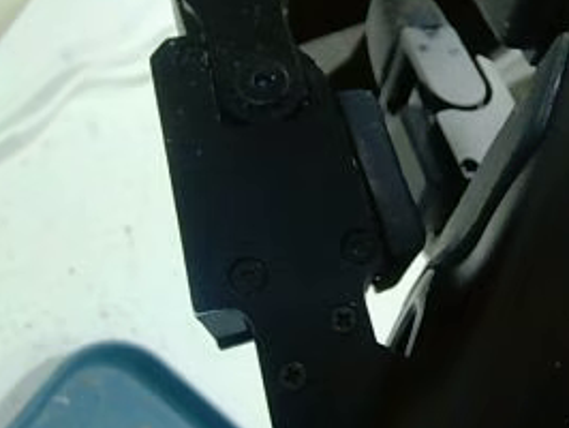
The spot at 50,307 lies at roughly 314 mm from the camera.
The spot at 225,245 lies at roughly 78 mm from the camera.
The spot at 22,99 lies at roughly 363 mm from the camera.
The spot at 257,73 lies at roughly 83 mm from the camera.
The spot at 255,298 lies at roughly 77 mm from the camera.
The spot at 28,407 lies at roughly 284 mm from the camera.
